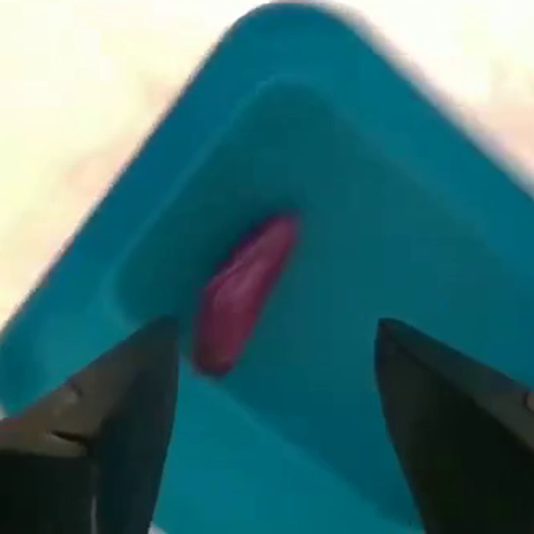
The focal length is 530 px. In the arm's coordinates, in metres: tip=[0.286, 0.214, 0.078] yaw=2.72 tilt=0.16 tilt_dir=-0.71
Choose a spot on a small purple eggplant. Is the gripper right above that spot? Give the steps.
Small purple eggplant: pixel (238, 290)
Going straight down, the gripper lands at: (295, 236)
Offset right in the image ≈ -0.018 m
Offset up in the image ≈ -0.017 m
Image right, in the arm's axes = (cos(yaw), sin(yaw)) = (cos(2.72), sin(2.72)) = (-0.912, 0.409)
Image up, in the arm's axes = (-sin(yaw), cos(yaw)) = (-0.409, -0.912)
Move = offset right × image right + offset up × image up = -0.018 × (-0.912, 0.409) + (-0.017) × (-0.409, -0.912) = (0.023, 0.008) m
Goal = tip + move = (0.286, 0.214) + (0.023, 0.008) = (0.309, 0.222) m
Length of the move = √(0.023² + 0.008²) = 0.024 m
Lined up (within 0.02 m)? 0.024 ≥ 0.02, so no
